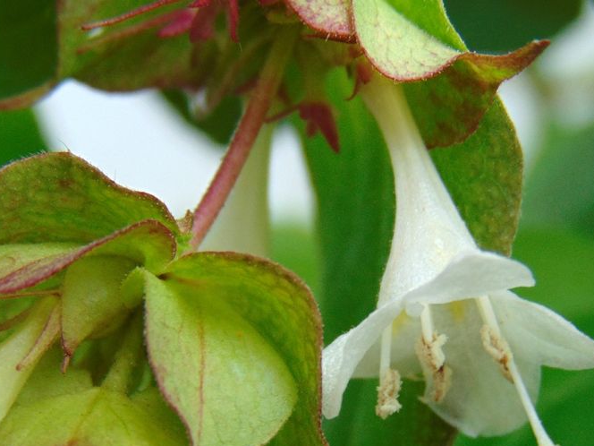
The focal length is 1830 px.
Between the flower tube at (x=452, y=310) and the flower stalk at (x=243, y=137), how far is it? About 1.5 centimeters.
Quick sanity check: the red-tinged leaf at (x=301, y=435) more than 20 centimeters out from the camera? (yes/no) No.
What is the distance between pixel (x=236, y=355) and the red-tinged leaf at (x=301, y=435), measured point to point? About 0.6 centimeters.
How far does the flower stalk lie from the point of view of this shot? About 10.1 centimeters.
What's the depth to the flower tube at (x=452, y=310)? About 10.5 centimeters.
